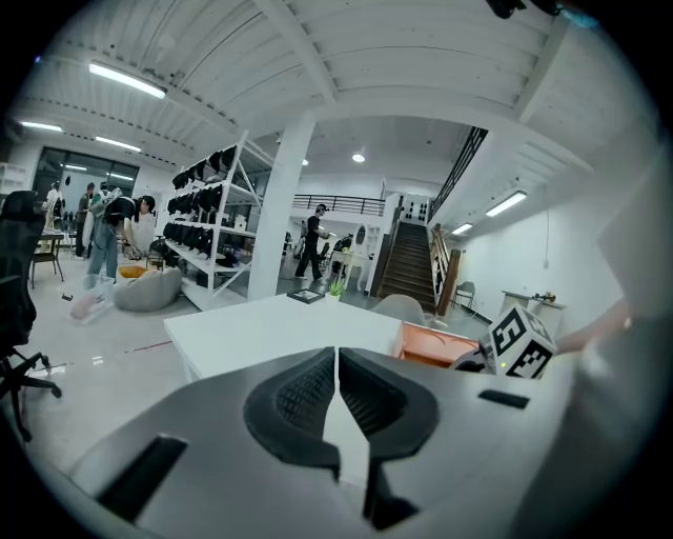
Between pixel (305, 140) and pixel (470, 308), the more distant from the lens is pixel (470, 308).
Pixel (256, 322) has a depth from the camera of 0.39 metres.
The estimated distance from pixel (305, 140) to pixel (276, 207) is 0.95 metres.
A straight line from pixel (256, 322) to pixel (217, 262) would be 1.62 metres long.
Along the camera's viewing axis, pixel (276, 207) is 1.61 metres out.
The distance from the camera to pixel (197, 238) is 1.32 metres.
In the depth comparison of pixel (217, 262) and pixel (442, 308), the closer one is pixel (217, 262).
